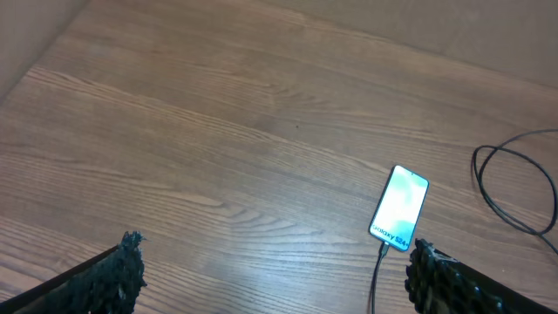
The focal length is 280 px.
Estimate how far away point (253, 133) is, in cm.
57.1
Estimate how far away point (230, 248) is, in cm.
47.4
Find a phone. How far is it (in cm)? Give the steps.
Pixel: (404, 195)
Endpoints: (380, 200), (418, 215)
Size in the image = √((418 − 380)² + (215 − 200)²) = 41 px
Real size ≈ 7.6 cm
Depth = focal length × real size / size in the image = 280 × 7.6 / 41 = 51.9 cm
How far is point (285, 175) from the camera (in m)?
0.542
